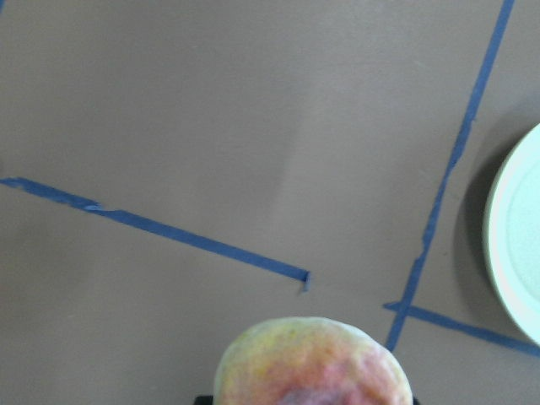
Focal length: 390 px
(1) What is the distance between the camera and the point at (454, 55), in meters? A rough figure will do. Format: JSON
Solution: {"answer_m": 0.34}
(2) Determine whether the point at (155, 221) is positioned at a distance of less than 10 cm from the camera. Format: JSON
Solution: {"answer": false}
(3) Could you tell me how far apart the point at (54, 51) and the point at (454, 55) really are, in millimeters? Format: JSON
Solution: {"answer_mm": 332}
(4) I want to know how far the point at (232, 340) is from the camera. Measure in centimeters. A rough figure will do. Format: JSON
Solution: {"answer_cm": 32}
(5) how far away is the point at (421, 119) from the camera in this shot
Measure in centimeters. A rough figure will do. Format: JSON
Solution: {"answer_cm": 34}
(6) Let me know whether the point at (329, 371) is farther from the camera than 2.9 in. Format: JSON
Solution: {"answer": true}
